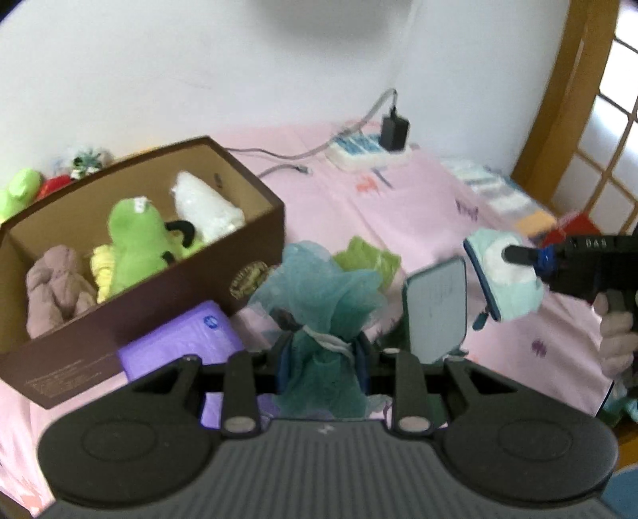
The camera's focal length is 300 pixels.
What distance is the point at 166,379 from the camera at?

77 millimeters.

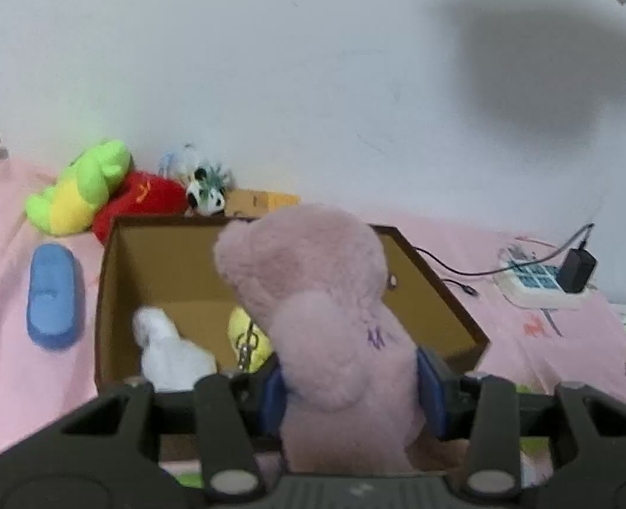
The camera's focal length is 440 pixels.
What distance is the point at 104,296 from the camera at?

321 millimeters.

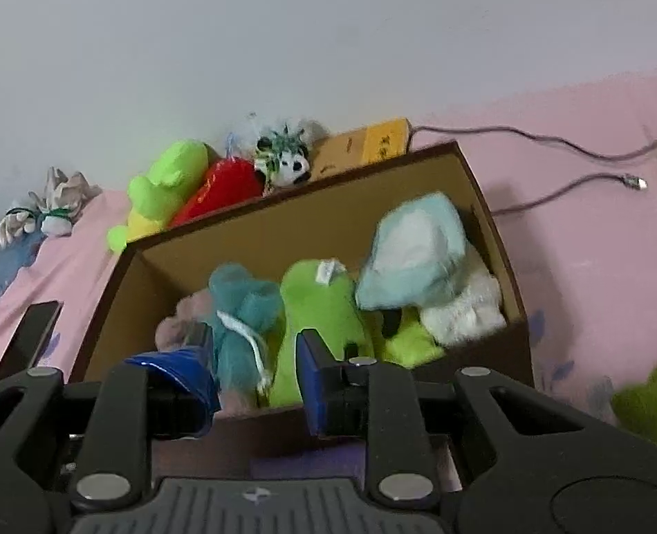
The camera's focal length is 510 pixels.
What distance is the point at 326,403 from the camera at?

99 millimeters.

